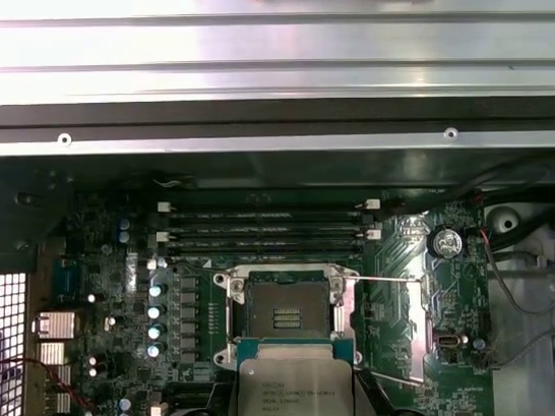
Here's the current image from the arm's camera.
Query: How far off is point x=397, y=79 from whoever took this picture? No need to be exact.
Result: 32 cm
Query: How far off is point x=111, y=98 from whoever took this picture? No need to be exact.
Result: 32 cm
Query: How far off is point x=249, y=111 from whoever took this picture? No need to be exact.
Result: 14 cm
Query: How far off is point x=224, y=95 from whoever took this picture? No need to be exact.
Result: 32 cm
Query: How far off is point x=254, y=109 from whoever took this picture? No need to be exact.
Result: 14 cm
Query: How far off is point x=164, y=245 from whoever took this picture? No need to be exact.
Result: 28 cm
